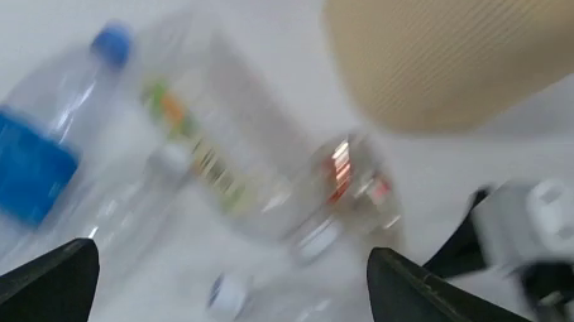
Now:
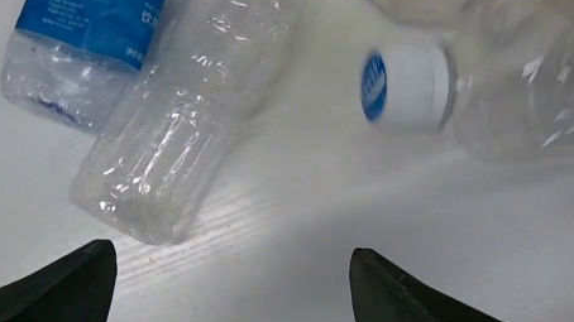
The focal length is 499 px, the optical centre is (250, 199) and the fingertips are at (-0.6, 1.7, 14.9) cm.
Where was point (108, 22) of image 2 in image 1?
[20, 186]
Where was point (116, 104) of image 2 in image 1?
[7, 253]
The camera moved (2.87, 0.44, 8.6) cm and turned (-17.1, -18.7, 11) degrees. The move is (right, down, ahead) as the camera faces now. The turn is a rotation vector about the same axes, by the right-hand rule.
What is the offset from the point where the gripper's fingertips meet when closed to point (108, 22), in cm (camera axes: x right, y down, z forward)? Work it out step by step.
Match in image 1: (20, 186)
Lens distortion: small
Corrected for the turn = (20, 186) rotated by (17.1, 18.7, -11) degrees = (180, 67)
Shift in x = 180 - 108 = 72 px
Pixels from centre = 180 - 250 = -70 px
Depth = (focal length × move right - pixels from centre × move ahead) / shift = (499 × 2.87 - (-70) × 8.6) / 72 = (1432.13 - (-602)) / 72 = 2034.13 / 72 = 28.3 cm
Right of the camera = (x - centre x) × depth / focal length = (108 - 250) × 28.3 / 499 = -8.1 cm
Down from the camera = (y - centre y) × depth / focal length = (22 - 199) × 28.3 / 499 = -10.0 cm
From the fingertips = (right, down, depth) - fingertips = (-8.1, -10.0, 28.3) - (-0.6, 1.7, 14.9) = (-7.5, -11.7, 13.4) cm
Would the fingertips close on that exact spot? no
